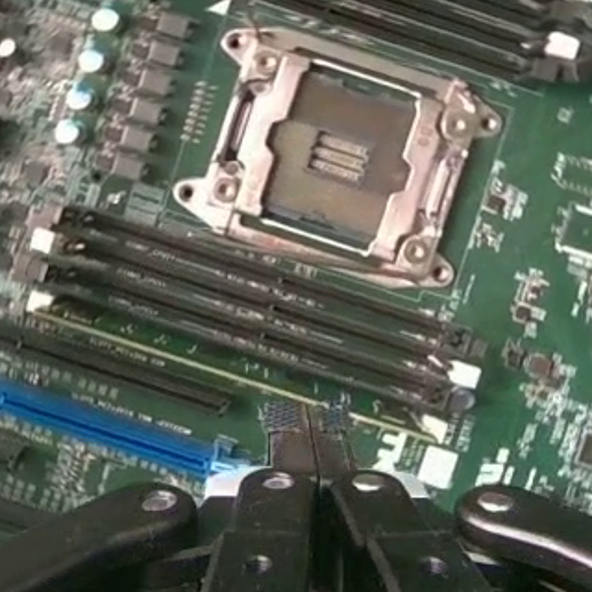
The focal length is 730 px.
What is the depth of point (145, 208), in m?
0.26
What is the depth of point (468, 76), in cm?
25.9
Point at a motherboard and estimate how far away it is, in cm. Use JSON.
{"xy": [261, 143], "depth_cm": 25.3}
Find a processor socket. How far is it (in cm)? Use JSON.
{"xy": [345, 143], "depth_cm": 25.8}
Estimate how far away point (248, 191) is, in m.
0.25
